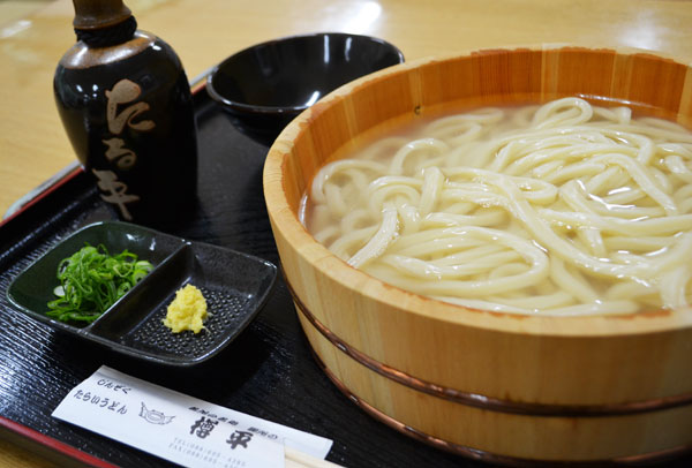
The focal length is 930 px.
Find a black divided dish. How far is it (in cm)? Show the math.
Location: (155, 293)
Edges: (9, 286), (265, 300)
Size in pixels = sqrt((265 - 9)**2 + (300 - 286)**2) = 256 px
Physical size ~ 13.3 cm
Depth = focal length * physical size / size in pixels = 930 * 13.3 / 256 = 48.3 cm
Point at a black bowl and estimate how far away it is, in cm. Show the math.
Location: (292, 76)
Edges: (218, 102), (391, 44)
Size in pixels = sqrt((391 - 218)**2 + (102 - 44)**2) = 182 px
Physical size ~ 12.0 cm
Depth = focal length * physical size / size in pixels = 930 * 12.0 / 182 = 61.3 cm
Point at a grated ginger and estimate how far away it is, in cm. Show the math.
Location: (187, 310)
Edges: (177, 332), (196, 288)
Size in pixels = sqrt((196 - 177)**2 + (332 - 288)**2) = 48 px
Physical size ~ 2.4 cm
Depth = focal length * physical size / size in pixels = 930 * 2.4 / 48 = 46.5 cm
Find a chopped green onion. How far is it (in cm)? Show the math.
Location: (93, 282)
Edges: (46, 312), (136, 257)
Size in pixels = sqrt((136 - 46)**2 + (312 - 257)**2) = 105 px
Physical size ~ 5.5 cm
Depth = focal length * physical size / size in pixels = 930 * 5.5 / 105 = 48.7 cm
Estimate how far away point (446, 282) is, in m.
0.405
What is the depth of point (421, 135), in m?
0.504
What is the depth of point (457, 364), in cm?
36.1
